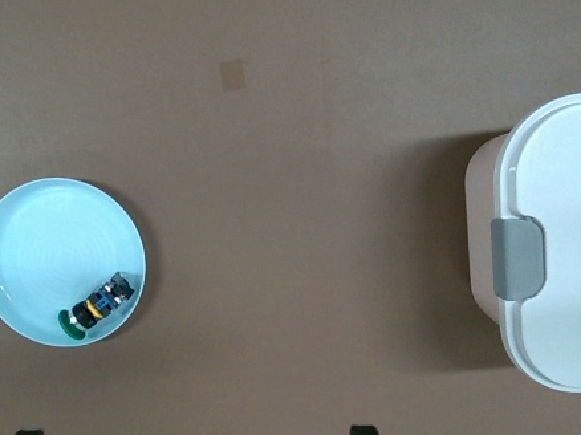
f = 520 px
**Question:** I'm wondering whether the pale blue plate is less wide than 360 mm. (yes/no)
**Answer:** yes

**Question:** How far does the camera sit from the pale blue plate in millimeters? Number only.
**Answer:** 562

